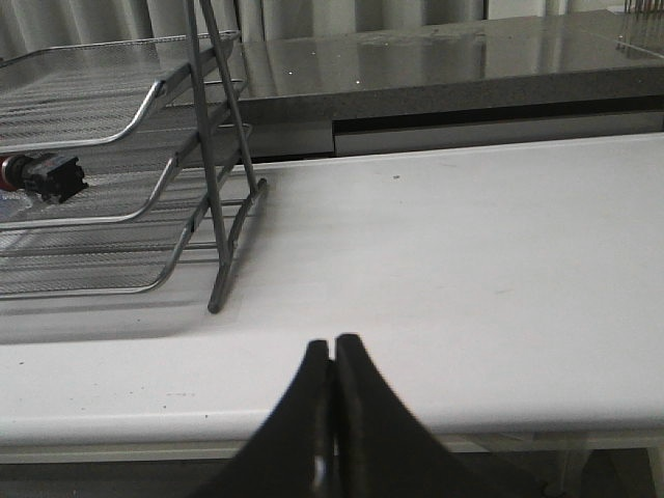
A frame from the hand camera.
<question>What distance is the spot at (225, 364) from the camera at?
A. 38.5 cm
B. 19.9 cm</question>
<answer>A. 38.5 cm</answer>
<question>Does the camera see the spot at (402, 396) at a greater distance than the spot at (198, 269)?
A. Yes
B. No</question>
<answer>B. No</answer>
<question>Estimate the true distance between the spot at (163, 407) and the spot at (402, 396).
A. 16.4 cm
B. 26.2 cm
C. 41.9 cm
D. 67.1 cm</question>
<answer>A. 16.4 cm</answer>
